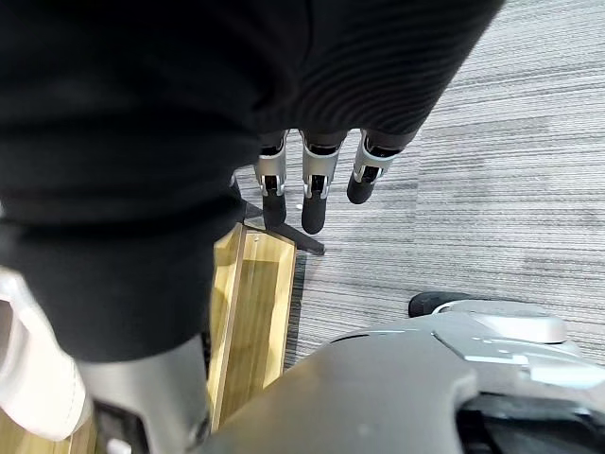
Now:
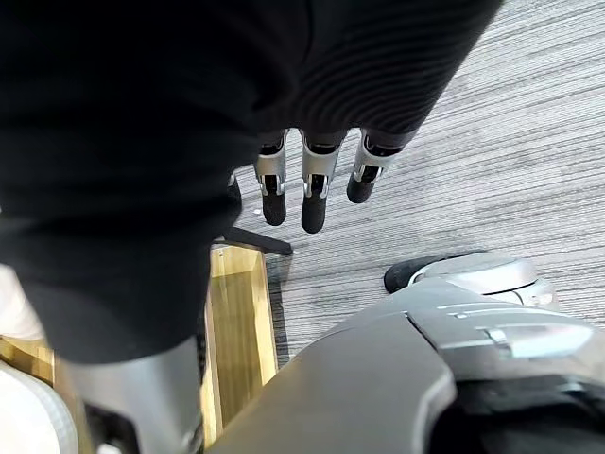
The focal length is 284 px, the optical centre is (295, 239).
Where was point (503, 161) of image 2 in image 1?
[567, 215]
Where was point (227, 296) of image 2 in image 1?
[252, 280]
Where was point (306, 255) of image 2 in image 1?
[336, 260]
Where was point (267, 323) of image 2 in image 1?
[283, 315]
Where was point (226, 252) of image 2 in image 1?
[261, 239]
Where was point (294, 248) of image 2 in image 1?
[326, 250]
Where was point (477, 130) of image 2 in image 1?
[548, 177]
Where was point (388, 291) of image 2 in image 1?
[410, 316]
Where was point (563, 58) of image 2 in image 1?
out of view
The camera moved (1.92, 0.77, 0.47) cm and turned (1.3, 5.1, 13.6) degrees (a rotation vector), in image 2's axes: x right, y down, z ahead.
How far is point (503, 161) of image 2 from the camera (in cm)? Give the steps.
In image 1: (567, 215)
Lens distortion: small
With the camera's turn undone = (567, 215) rotated by (-1.3, -5.1, -13.6) degrees = (510, 167)
Disparity in x = 510 - 503 = 7 px, too small to triangulate
Depth: about 46.3 cm
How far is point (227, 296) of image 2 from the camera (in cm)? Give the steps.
In image 1: (252, 280)
Lens distortion: small
With the camera's turn undone = (252, 280) rotated by (-1.3, -5.1, -13.6) degrees = (238, 299)
Disparity in x = 238 - 227 = 11 px
Pixels from centre = 238 - 295 = -57 px
Depth = (focal length * move right - pixels from centre * move ahead) / disparity = (284 * 1.92 - (-57) * 0.47) / 11 = (545.28 - (-26.79)) / 11 = 572.07 / 11 = 52.0 cm
